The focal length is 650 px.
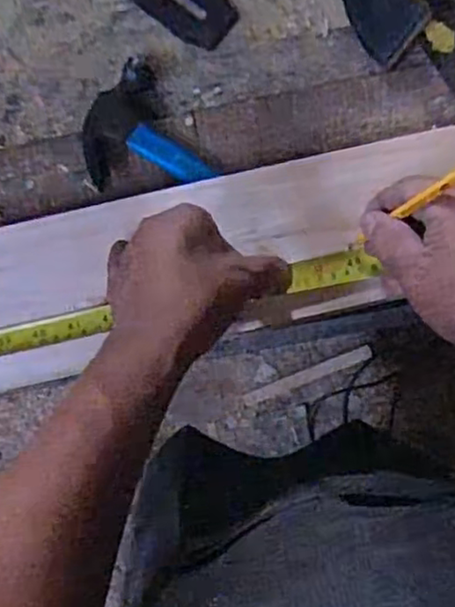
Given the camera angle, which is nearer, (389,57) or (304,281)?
(304,281)

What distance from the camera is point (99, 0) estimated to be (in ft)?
1.876

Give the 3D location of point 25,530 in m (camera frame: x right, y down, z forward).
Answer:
(-0.091, 0.103, 0.295)

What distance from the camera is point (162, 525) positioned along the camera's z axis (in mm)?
764

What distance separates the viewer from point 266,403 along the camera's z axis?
4.130 feet

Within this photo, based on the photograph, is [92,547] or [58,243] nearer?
[92,547]

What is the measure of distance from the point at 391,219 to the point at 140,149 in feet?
0.751

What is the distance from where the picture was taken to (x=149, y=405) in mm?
350

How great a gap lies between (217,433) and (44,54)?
33.06 inches

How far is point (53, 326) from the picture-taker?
0.472 m

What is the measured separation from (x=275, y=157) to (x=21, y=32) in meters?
0.240

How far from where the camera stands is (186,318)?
35.8 cm

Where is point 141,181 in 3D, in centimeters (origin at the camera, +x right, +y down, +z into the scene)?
(-6.9, -9.8, 54.6)

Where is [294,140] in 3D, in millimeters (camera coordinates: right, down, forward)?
(54, -130, 532)

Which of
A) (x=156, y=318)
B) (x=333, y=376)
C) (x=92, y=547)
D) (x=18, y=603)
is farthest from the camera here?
(x=333, y=376)

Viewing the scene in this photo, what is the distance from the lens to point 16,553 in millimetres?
291

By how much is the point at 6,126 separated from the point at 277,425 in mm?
831

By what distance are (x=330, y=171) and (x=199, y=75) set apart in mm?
151

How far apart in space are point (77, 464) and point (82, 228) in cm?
21.4

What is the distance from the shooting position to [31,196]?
0.554 meters

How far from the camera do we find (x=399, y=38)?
0.528 metres

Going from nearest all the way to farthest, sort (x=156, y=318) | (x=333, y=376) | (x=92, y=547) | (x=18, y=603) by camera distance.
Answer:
(x=18, y=603), (x=92, y=547), (x=156, y=318), (x=333, y=376)

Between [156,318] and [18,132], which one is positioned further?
[18,132]
